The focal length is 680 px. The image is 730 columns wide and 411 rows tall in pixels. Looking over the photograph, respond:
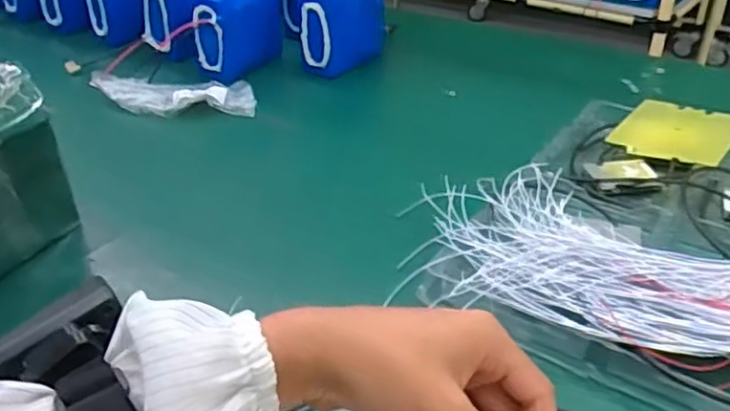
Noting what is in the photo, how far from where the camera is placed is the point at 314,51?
110.4cm

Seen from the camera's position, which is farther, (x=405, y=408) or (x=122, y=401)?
(x=405, y=408)

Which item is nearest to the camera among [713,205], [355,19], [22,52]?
[713,205]

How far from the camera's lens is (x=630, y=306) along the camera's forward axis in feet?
1.976

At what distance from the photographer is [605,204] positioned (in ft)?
2.575

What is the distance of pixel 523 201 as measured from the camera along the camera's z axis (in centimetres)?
75.1

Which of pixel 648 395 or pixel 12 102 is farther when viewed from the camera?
pixel 12 102

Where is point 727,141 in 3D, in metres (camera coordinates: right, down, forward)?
(0.437, -0.077, 0.841)

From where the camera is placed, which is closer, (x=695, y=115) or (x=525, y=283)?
(x=525, y=283)

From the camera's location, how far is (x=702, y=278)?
24.19 inches

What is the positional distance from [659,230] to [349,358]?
53.9 centimetres

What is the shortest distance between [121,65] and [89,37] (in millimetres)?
205

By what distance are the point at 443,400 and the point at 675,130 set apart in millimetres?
707

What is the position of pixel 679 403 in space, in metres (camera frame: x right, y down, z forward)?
(0.253, 0.160, 0.562)

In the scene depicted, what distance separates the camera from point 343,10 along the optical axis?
106.1 cm

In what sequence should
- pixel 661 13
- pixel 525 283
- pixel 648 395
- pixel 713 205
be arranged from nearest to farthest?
pixel 648 395
pixel 525 283
pixel 713 205
pixel 661 13

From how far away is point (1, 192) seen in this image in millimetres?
677

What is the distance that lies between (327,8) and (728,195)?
24.02 inches

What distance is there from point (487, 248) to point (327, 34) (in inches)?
21.21

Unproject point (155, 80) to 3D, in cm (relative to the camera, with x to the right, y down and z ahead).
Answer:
(-34.1, -20.3, 109.7)

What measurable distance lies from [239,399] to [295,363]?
2.7cm

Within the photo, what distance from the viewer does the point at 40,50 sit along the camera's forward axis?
4.431 feet

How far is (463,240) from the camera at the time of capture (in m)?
0.694
